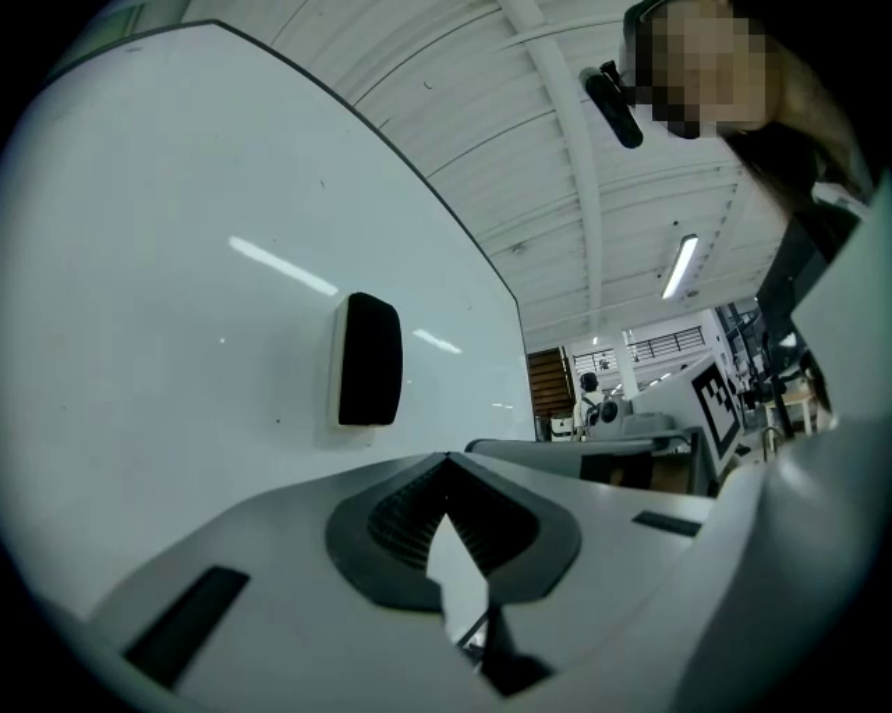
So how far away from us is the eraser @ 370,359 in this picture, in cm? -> That's 17.1 cm.
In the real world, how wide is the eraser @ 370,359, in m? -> 0.062 m, roughly.
